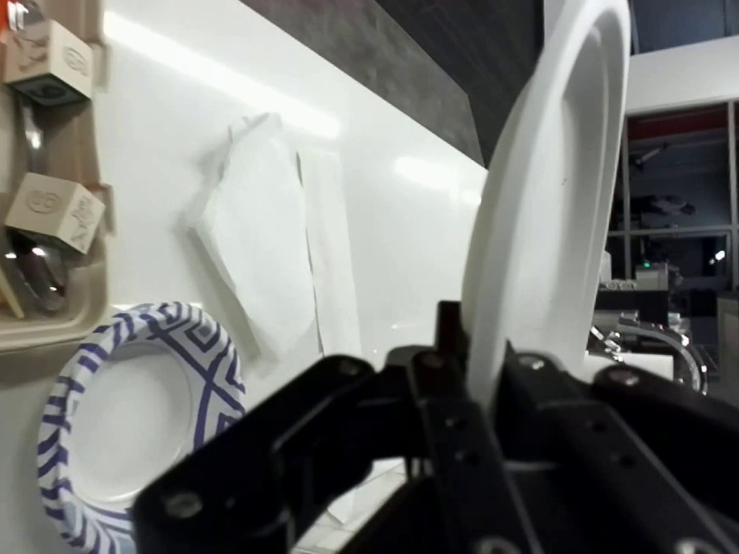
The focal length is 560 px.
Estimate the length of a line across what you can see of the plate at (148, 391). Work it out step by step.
True span ≈ 14.2 cm
Edges: (51, 519), (210, 318)
Apparent span = √((210 − 51)² + (519 − 318)²) = 256 px
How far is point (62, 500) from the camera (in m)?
0.278
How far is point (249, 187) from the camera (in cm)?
46.3
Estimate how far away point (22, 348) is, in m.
0.273
